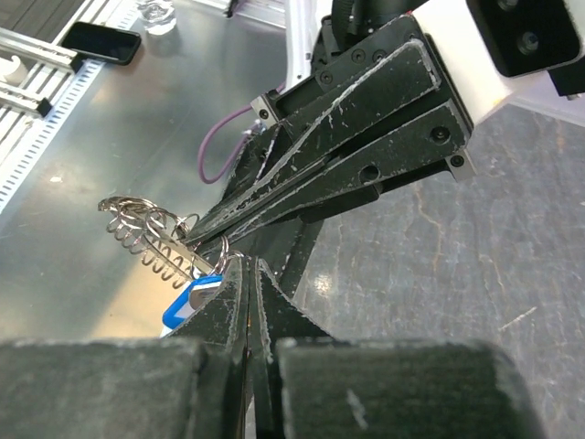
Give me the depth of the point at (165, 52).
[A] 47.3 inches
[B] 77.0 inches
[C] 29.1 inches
C
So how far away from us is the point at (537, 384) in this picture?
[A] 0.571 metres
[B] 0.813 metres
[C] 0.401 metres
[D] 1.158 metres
A
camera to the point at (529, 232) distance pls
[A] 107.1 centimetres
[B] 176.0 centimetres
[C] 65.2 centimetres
C
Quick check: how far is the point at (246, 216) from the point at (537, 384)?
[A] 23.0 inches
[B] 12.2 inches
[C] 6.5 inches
A
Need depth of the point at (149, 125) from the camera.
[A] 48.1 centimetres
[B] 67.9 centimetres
B
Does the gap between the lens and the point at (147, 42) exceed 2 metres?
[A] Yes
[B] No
B
